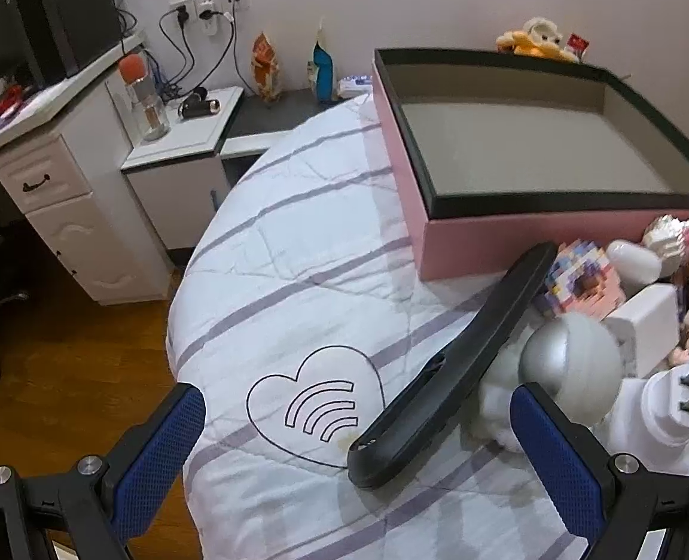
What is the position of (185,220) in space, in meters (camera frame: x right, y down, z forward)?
(-0.483, -0.179, 1.034)

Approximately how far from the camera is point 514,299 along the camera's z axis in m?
0.153

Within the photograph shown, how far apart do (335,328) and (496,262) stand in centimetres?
9.9

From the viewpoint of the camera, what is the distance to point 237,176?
94.5 cm

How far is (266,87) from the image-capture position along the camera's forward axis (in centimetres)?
97.6

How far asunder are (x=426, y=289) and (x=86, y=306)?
1.377 meters

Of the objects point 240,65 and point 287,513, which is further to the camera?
point 240,65

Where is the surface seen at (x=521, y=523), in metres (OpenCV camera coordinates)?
(0.076, 0.106, 0.120)

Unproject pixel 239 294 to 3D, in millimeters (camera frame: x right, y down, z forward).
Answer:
(-60, 8, 205)

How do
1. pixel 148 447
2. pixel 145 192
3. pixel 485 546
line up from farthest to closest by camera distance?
pixel 145 192 > pixel 485 546 > pixel 148 447

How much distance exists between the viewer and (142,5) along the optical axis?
786 millimetres

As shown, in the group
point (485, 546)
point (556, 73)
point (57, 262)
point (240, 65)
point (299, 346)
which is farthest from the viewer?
point (57, 262)

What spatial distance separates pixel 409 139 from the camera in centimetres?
19.7

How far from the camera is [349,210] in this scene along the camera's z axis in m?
0.243

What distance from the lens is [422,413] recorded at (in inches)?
5.00

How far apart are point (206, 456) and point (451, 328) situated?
139mm

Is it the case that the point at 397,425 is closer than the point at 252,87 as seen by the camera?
Yes

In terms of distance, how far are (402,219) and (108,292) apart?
117.3 cm

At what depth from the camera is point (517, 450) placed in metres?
0.135

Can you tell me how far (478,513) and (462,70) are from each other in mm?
372

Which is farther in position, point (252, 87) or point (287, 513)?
point (252, 87)

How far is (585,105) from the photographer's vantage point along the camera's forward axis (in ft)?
1.086

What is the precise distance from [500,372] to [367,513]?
0.268 feet
